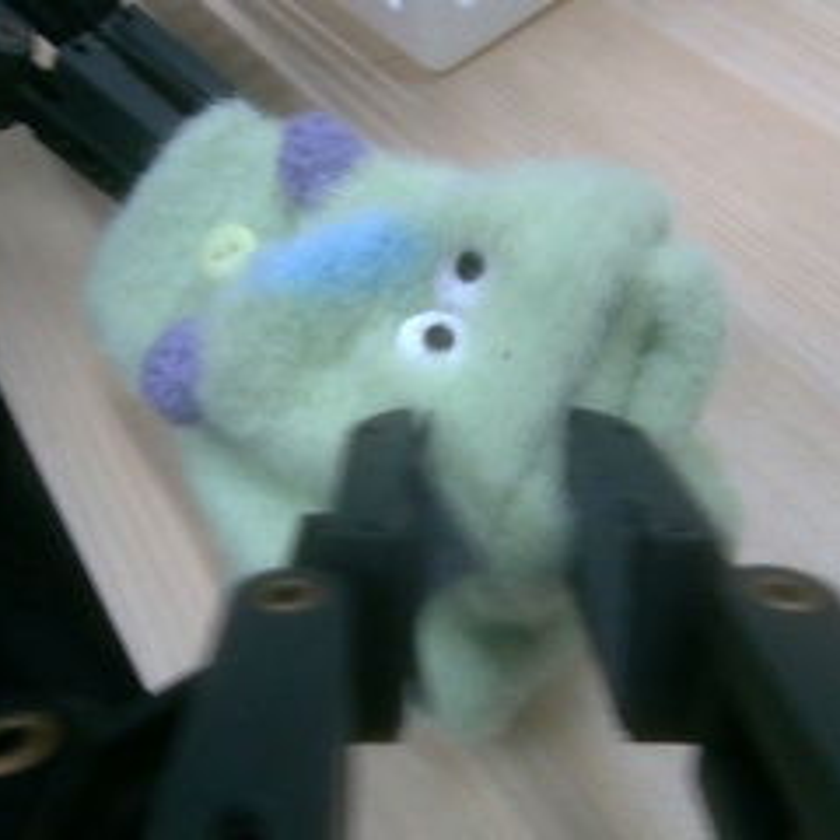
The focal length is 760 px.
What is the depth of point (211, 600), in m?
0.150
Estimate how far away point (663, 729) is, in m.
0.074
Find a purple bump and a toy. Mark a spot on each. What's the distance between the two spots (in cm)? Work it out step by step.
Purple bump: at (176, 358), depth ~ 10.0 cm
Toy: at (341, 281), depth ~ 9.6 cm
Difference in the image plane ~ 2.4 cm
Depth difference = 10.0 - 9.6 = 0.4 cm
Total distance = sqrt(difference in the image plane**2 + depth difference**2) = sqrt(2.4**2 + 0.4**2) = 2.4 cm
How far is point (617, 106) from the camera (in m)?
0.191
